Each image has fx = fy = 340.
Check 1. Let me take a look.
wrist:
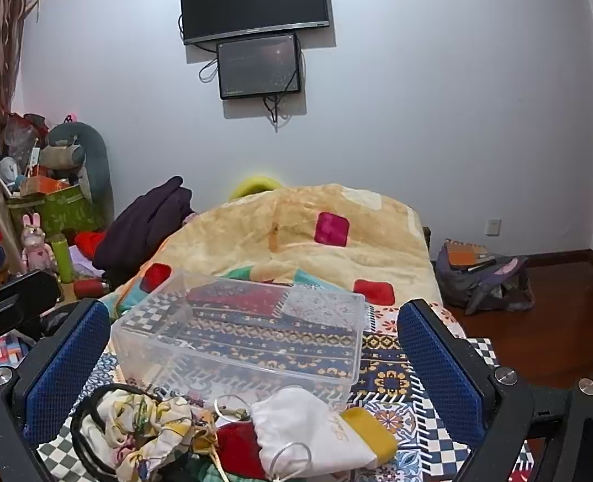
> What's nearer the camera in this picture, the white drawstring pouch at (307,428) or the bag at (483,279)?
white drawstring pouch
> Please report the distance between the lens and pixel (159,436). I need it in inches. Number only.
8.2
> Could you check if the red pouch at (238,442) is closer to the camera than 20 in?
Yes.
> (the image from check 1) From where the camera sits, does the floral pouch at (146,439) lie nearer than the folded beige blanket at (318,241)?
Yes.
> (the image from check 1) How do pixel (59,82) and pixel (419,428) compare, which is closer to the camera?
pixel (419,428)
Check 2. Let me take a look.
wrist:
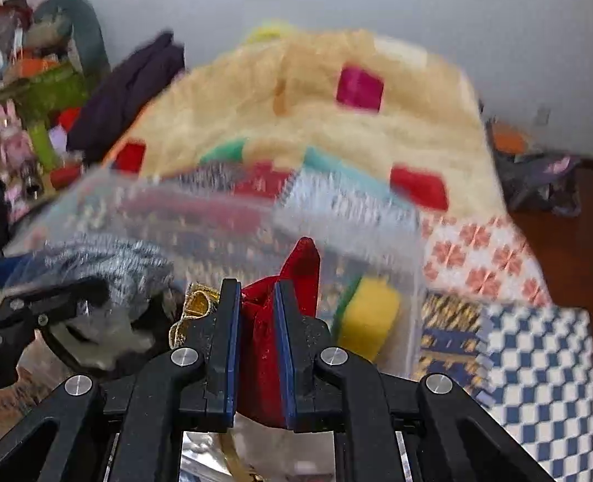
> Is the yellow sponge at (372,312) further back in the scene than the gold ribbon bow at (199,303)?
Yes.
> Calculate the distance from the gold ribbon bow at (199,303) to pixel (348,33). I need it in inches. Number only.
27.2
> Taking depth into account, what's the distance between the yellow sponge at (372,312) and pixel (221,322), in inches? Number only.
3.8
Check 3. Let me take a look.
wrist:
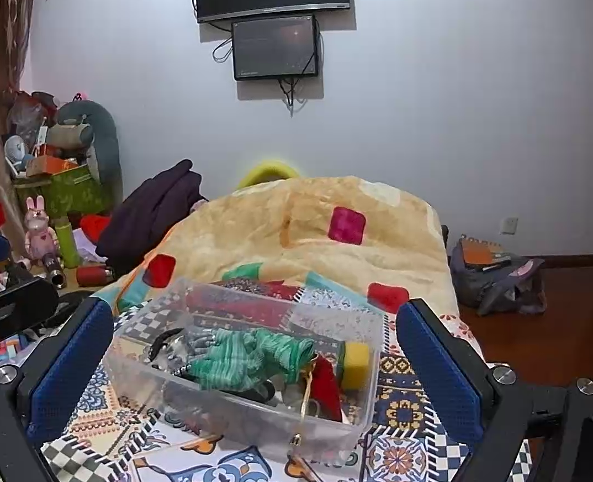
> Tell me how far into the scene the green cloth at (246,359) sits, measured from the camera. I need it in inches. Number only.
11.3
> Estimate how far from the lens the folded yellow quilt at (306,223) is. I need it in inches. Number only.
32.7
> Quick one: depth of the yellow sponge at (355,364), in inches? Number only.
12.8
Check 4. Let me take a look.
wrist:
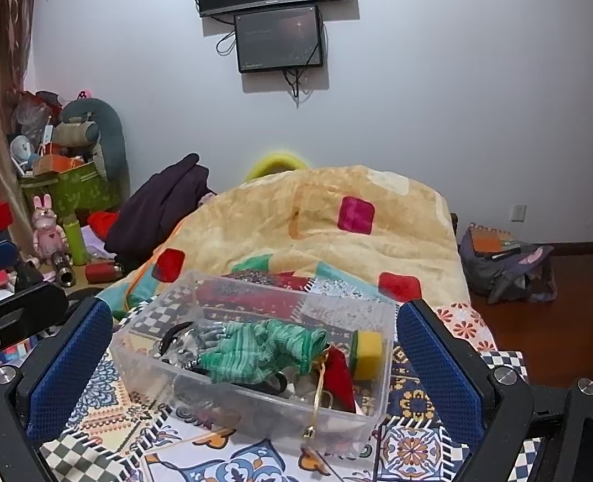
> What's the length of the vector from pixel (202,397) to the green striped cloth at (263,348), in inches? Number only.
3.0
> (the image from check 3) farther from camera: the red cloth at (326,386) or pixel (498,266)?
pixel (498,266)
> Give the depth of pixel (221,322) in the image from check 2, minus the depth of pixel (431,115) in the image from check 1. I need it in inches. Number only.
-55.6
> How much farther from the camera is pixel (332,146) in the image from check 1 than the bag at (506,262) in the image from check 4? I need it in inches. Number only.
14.5
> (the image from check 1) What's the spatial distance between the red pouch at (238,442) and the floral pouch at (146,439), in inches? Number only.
3.0
